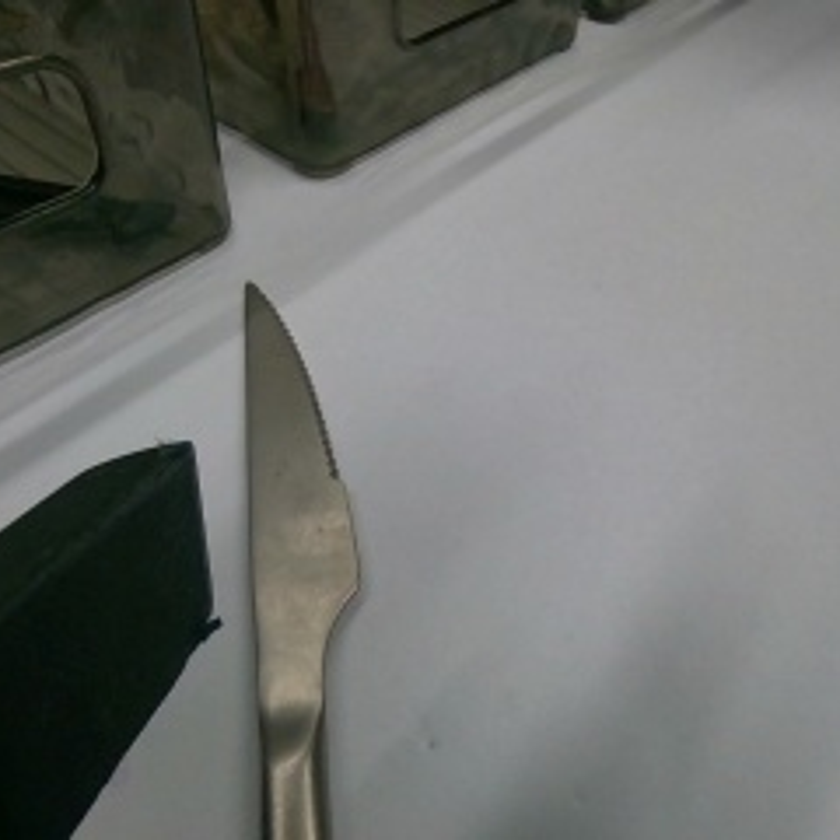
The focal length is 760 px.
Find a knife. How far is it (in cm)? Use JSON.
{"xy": [292, 579], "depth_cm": 15.1}
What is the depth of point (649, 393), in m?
0.20
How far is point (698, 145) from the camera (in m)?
0.28
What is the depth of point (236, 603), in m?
0.15
